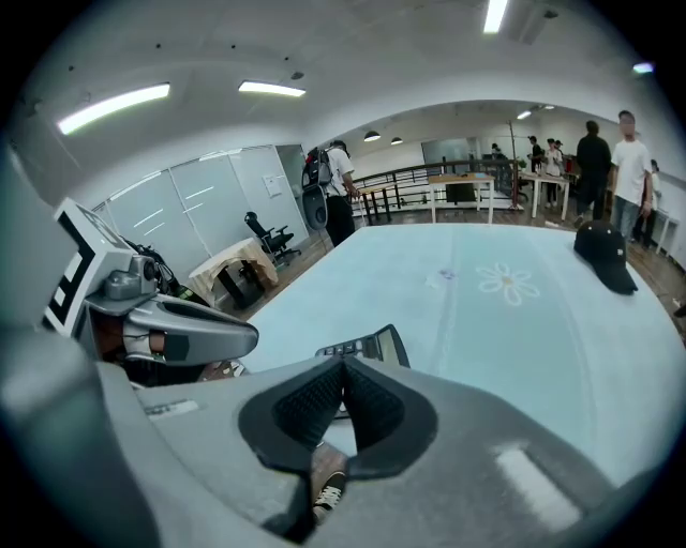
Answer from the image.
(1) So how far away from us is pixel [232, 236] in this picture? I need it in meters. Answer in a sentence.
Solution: The estimated depth of pixel [232, 236] from the camera is 2.48 m.
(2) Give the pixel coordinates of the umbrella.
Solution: I can't spot any umbrella.
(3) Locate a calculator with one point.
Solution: [363, 347]
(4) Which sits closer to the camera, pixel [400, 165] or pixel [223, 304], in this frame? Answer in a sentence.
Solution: Between pixel [400, 165] and pixel [223, 304], the lens is nearest to pixel [223, 304].
